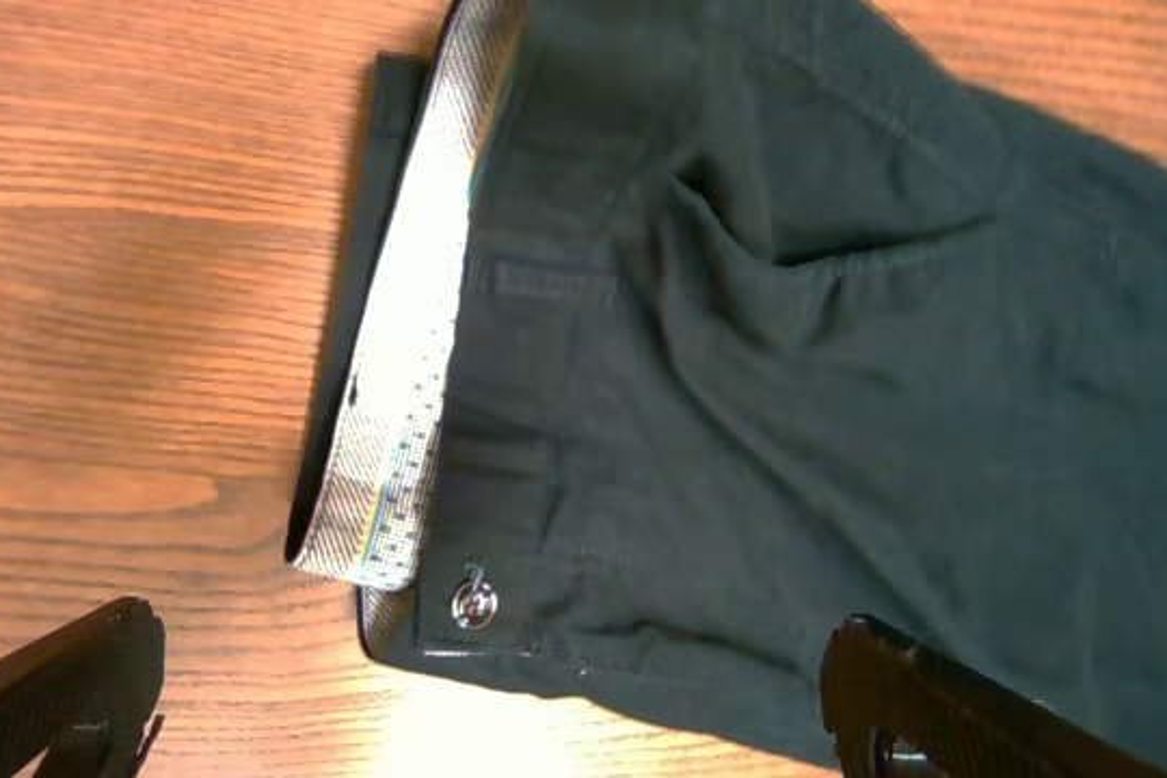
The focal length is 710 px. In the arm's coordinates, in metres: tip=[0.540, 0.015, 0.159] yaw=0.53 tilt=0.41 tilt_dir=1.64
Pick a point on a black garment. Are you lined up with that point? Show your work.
Black garment: pixel (813, 413)
Spot straight below the gripper: (410, 450)
Error right in the picture ≈ 0.163 m
Error up in the picture ≈ 0.010 m
Picture right, in the arm's axes = (cos(yaw), sin(yaw)) = (cos(0.53), sin(0.53)) = (0.863, 0.506)
Picture up, in the arm's axes = (-sin(yaw), cos(yaw)) = (-0.506, 0.863)
Move = error right × picture right + error up × picture up = 0.163 × (0.863, 0.506) + 0.010 × (-0.506, 0.863) = (0.136, 0.091) m
New position = tip + move = (0.540, 0.015) + (0.136, 0.091) = (0.676, 0.106) m
Length of the move = √(0.136² + 0.091²) = 0.164 m
Lined up (within 0.02 m)? 0.164 ≥ 0.02, so no
